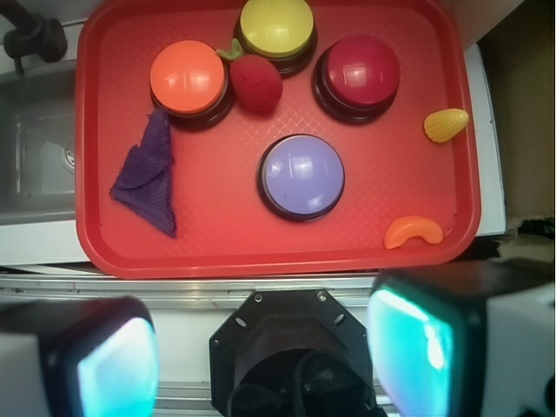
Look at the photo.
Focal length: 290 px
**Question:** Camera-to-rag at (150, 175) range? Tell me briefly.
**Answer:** The rag at (150, 175) sits 0.272 meters from the camera.

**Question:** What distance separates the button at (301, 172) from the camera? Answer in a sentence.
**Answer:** In this image, the depth of the button at (301, 172) is roughly 0.259 meters.

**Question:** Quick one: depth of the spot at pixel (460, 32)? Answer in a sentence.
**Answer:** The estimated depth of the spot at pixel (460, 32) from the camera is 0.294 meters.

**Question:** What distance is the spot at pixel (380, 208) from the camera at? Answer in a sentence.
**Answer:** From the lens, the spot at pixel (380, 208) is about 0.290 meters away.

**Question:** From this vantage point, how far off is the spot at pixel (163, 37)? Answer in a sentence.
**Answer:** The estimated depth of the spot at pixel (163, 37) from the camera is 0.295 meters.

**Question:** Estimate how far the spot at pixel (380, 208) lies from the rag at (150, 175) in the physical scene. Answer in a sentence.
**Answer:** Measured point to point, the rag at (150, 175) and the spot at pixel (380, 208) are 0.230 meters apart.

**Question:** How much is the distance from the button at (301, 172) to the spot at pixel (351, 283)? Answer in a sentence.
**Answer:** The segment joining the button at (301, 172) and the spot at pixel (351, 283) has a length of 0.122 meters.

